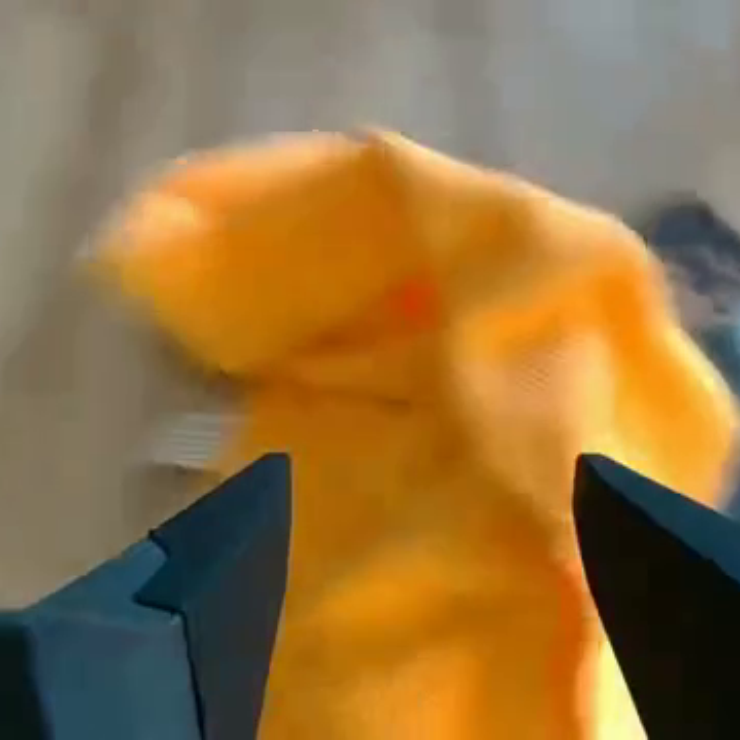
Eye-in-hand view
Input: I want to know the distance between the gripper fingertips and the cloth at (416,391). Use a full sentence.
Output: The distance separating the cloth at (416,391) from the fingertips is 6.8 centimetres.
